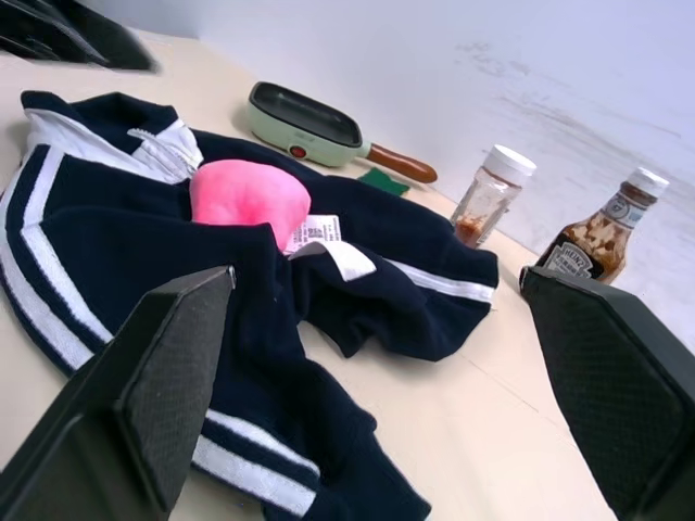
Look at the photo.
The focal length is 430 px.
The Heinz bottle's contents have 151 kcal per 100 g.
Question: Where along the depth axis is pixel (613, 384), counting from the camera in mm? Answer in JSON.
Answer: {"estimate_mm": 69}

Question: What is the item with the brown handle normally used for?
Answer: Cooking food

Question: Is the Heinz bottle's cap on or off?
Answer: The white cap is on the bottle.

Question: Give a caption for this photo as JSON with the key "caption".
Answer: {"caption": "A navy jacket with white stripes and a pink plush item on a table, with a pan and two bottles behind"}

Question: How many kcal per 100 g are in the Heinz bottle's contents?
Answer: The Heinz bottle's contents have 151 kcal per 100 g.

